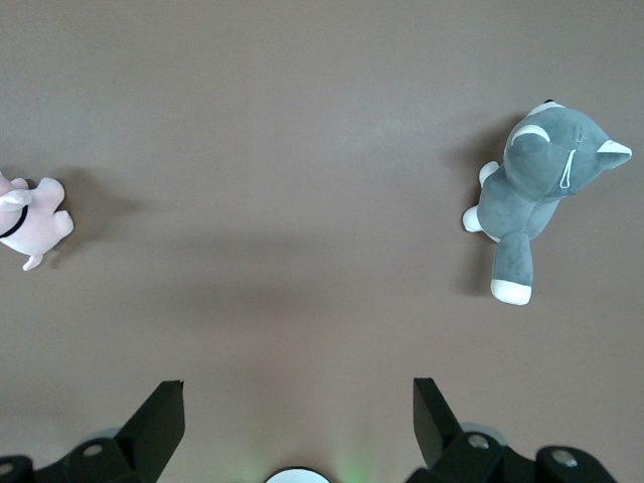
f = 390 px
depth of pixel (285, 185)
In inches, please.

About 24.3 inches

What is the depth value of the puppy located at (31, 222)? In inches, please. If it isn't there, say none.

About 22.3 inches

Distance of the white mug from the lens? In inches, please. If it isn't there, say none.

none

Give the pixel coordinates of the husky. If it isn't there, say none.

(532, 196)

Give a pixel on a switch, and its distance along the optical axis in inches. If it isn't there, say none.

none

